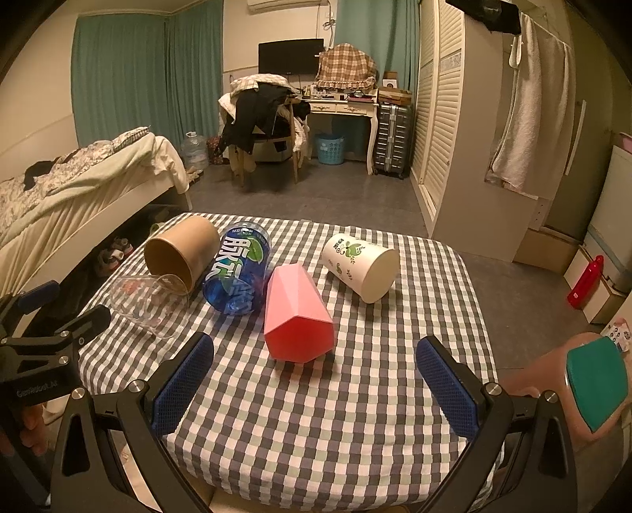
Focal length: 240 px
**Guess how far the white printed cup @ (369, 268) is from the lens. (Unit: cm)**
25.8 centimeters

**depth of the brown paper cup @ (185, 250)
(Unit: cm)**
26.4 centimeters

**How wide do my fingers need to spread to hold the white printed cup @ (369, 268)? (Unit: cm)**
5.9 centimeters

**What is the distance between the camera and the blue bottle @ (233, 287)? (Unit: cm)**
24.5 centimeters

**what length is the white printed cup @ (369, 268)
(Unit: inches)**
3.9 inches

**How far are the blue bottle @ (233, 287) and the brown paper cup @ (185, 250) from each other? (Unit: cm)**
8.4 centimeters

